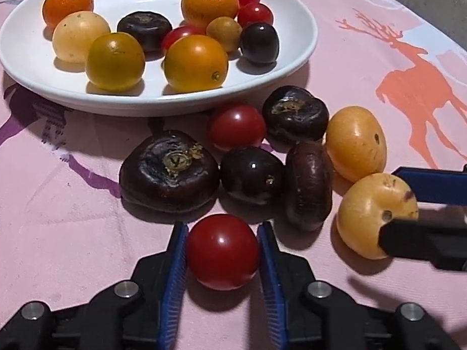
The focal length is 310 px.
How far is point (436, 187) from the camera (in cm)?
13.2
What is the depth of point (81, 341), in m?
0.055
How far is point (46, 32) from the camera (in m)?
0.224
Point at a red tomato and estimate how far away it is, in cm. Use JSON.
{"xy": [223, 251], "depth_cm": 10.3}
